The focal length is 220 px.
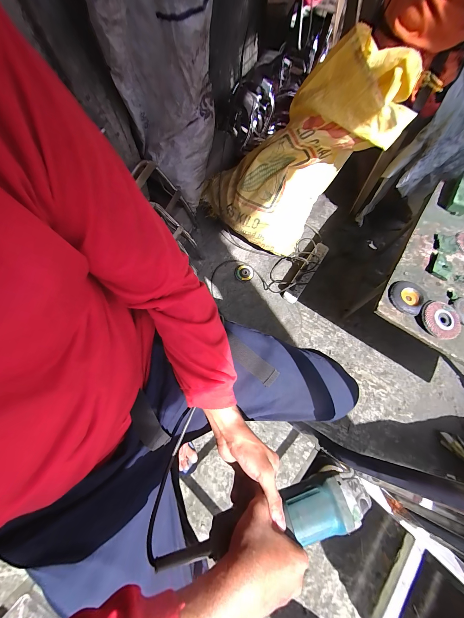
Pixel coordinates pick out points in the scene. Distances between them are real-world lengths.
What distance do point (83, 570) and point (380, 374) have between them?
39.73 inches

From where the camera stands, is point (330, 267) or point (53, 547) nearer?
point (53, 547)

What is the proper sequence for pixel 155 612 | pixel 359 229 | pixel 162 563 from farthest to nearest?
pixel 359 229 → pixel 162 563 → pixel 155 612

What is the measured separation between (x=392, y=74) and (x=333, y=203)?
554 millimetres

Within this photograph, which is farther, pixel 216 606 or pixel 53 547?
pixel 53 547

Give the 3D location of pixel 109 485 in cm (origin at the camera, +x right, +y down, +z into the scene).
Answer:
(-17.7, 25.5, 31.8)

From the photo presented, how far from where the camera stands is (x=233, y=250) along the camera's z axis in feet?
3.52

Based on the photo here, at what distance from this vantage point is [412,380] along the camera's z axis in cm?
90.9

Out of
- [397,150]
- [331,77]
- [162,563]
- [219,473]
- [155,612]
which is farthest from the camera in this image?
[397,150]

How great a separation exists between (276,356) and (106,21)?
2.345ft

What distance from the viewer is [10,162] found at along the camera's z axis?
4.53 inches

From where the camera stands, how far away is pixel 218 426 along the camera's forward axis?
1.056ft

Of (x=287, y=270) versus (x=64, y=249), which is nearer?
(x=64, y=249)

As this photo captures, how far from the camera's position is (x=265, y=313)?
978 millimetres

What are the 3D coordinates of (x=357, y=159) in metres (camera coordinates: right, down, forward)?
(0.569, -0.675, 0.995)

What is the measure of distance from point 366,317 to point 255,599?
3.219 feet

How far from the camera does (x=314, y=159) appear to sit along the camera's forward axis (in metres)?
0.82

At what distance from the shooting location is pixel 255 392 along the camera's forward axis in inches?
14.68

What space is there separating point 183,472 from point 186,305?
0.73 m

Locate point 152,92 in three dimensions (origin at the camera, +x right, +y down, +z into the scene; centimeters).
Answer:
(-24.7, -67.0, 68.1)

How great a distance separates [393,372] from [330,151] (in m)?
0.89

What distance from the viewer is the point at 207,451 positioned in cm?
79.8

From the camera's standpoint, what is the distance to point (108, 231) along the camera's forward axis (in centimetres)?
18.9
